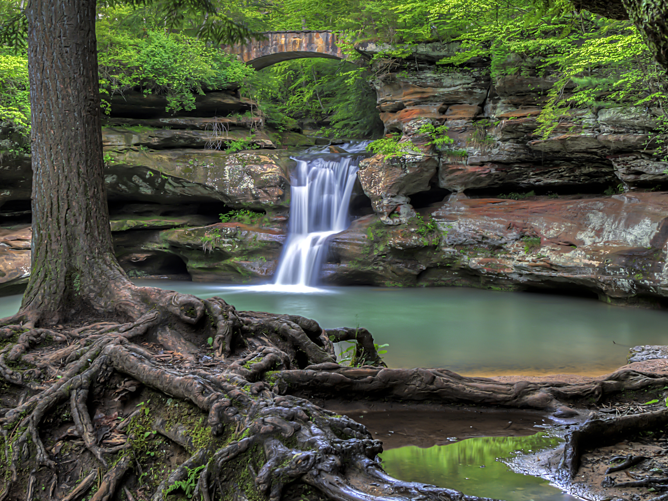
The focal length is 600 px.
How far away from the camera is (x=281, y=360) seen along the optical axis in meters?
4.74

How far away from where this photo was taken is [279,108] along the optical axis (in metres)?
24.7

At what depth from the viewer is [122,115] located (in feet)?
62.6

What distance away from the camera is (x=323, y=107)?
82.1ft

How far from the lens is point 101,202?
5.20m

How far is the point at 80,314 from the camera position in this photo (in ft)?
16.6

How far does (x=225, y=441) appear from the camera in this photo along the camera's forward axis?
335 centimetres

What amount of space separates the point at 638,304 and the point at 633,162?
10.6 ft

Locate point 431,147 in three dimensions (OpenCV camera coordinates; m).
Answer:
(2.64, -2.88, 16.70)

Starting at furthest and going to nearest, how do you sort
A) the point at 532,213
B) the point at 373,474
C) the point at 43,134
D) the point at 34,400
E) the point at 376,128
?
the point at 376,128, the point at 532,213, the point at 43,134, the point at 34,400, the point at 373,474

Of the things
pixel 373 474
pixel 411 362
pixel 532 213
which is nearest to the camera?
pixel 373 474

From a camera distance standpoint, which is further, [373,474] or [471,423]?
[471,423]

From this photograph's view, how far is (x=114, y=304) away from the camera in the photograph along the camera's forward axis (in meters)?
5.09

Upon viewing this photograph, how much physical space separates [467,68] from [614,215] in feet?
18.7

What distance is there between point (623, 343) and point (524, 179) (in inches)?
255

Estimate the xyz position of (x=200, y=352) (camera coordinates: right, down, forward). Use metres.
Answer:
(-1.10, 0.82, 4.83)

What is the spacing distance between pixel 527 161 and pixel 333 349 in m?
11.9

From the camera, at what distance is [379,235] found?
657 inches

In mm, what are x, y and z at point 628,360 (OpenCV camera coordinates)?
(4386, 1616, 9676)

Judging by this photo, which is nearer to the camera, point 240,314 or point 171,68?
point 240,314

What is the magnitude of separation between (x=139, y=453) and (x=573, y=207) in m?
13.6

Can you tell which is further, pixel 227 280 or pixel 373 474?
pixel 227 280

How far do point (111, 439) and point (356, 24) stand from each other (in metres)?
17.2
